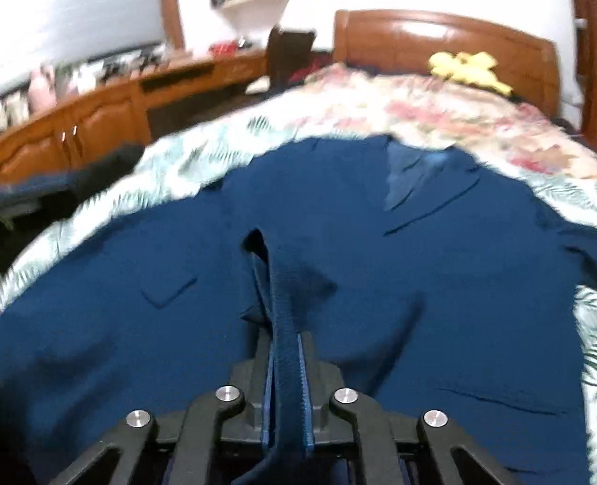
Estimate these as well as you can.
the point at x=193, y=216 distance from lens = 0.308 m
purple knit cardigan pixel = not in the image
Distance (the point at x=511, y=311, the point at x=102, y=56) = 1.981 m
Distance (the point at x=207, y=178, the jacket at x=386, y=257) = 0.322 m
